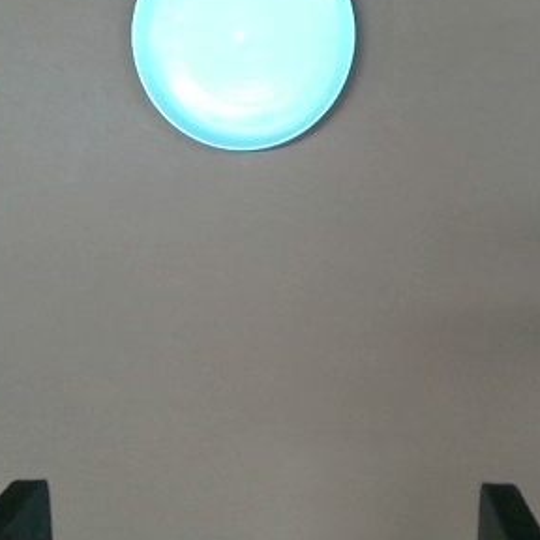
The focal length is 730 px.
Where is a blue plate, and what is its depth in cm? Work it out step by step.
Position in the image: (242, 15)
Edge pixels: (132, 34), (355, 34)
Size in pixels = 355 - 132 = 223 px
Physical size: about 18.6 cm
Distance from the camera = focal length * physical size / size in pixels = 730 * 18.6 / 223 = 60.9 cm
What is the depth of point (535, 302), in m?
0.626
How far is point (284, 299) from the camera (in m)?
0.644
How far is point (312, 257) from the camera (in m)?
0.636
